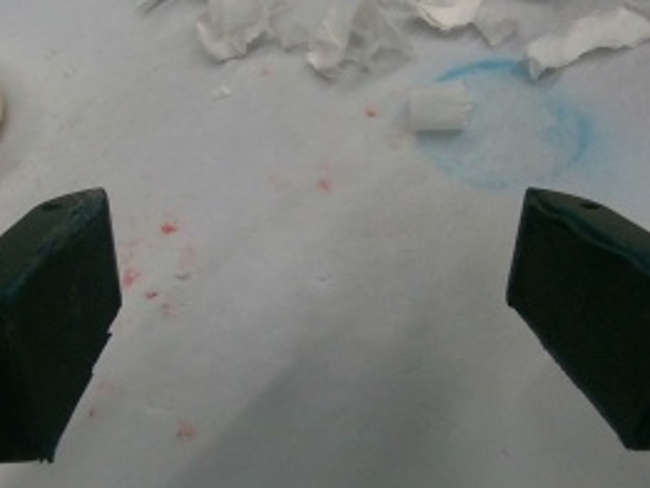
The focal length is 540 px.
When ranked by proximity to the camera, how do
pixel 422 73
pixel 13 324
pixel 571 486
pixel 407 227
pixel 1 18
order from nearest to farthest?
pixel 13 324 < pixel 571 486 < pixel 407 227 < pixel 422 73 < pixel 1 18

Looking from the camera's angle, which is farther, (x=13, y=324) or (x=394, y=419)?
(x=394, y=419)

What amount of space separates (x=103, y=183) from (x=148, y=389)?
0.234 ft

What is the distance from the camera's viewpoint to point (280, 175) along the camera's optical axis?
0.514 ft

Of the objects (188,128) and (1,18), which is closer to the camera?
(188,128)

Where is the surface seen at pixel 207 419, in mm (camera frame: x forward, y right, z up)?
(121, -27, -40)

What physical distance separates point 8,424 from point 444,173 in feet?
0.388

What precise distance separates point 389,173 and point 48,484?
0.377 ft

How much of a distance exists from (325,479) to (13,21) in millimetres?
225

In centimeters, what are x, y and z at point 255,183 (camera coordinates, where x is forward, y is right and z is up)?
(15.7, -2.0, 1.8)

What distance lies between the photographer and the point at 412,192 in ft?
0.484

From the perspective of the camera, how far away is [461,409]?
0.381 ft

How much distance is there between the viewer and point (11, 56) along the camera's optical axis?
20.8cm

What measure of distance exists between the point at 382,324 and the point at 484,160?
0.183ft

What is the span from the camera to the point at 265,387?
0.123 m

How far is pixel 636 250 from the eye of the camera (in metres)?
0.079

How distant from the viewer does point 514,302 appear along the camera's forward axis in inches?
4.11

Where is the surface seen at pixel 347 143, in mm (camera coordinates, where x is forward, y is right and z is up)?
(160, 6, 29)

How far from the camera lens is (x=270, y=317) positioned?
133 millimetres

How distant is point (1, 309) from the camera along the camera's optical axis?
2.53 inches

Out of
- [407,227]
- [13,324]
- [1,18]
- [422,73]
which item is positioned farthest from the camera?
[1,18]

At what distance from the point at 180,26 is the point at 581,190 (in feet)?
0.495

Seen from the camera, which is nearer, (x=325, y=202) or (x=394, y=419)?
(x=394, y=419)
